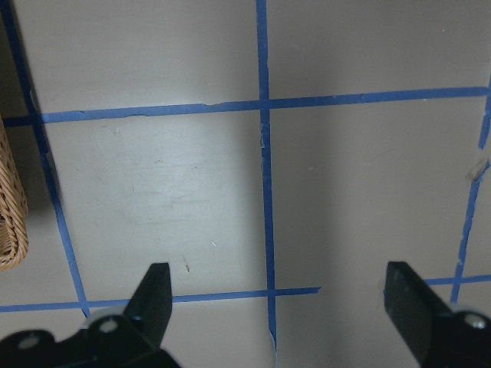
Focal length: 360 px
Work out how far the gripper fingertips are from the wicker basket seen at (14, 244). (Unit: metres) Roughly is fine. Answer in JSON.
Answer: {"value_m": 0.30}
